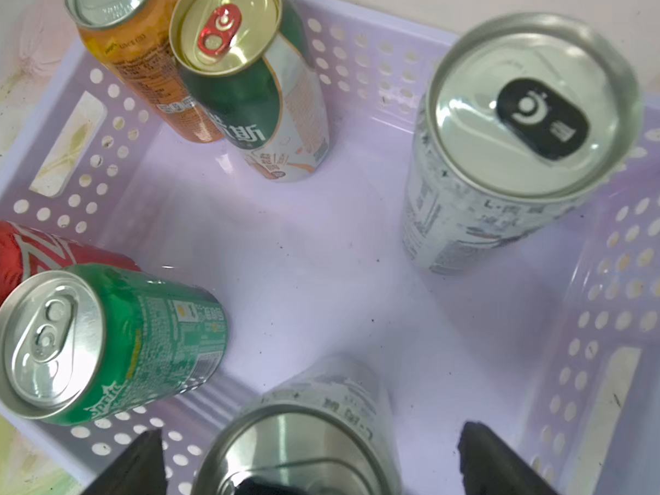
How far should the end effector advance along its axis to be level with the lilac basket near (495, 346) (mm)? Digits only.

109

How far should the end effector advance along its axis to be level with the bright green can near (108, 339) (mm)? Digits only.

52

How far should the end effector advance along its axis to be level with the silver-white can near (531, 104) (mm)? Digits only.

45

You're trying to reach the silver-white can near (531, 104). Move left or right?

right

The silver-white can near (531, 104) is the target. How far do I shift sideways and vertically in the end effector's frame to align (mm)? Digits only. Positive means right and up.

(61, 73)

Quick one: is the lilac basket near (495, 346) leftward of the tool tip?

No

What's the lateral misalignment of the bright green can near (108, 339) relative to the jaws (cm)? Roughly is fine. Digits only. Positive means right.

-8

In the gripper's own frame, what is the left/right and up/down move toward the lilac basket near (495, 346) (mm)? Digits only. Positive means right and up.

(110, -65)

